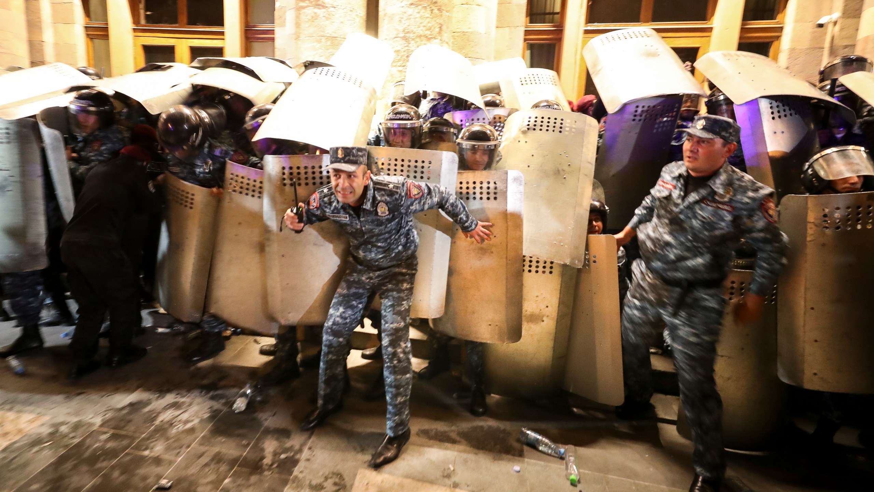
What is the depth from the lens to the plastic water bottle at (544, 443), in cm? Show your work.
Edge pixels: (520, 433), (564, 454)
Real size across the view ≈ 33.4 cm
Apparent size = √((564 − 520)² + (454 − 433)²) = 49 px
Focal length ≈ 430 px
Distance from the camera = focal length × real size / apparent size = 430 × 33.4 / 49 = 293.1 cm
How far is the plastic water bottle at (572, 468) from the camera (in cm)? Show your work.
Edge pixels: (568, 444), (575, 486)
Real size across the view ≈ 26.9 cm
Apparent size = √((575 − 568)² + (486 − 444)²) = 43 px
Distance from the camera = focal length × real size / apparent size = 430 × 26.9 / 43 = 269.0 cm
